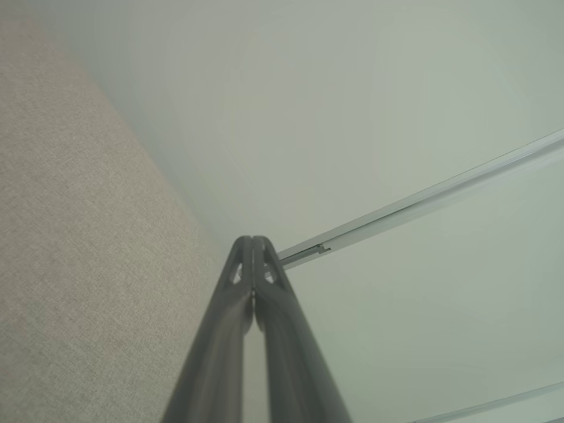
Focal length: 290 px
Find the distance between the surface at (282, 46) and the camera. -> approx. 60.7 centimetres
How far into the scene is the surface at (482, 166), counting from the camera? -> approx. 76.8 centimetres
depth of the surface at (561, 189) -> approx. 80.2 centimetres
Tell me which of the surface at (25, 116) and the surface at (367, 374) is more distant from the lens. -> the surface at (367, 374)
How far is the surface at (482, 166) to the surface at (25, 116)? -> approx. 90.0 centimetres
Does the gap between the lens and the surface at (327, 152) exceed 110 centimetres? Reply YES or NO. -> NO
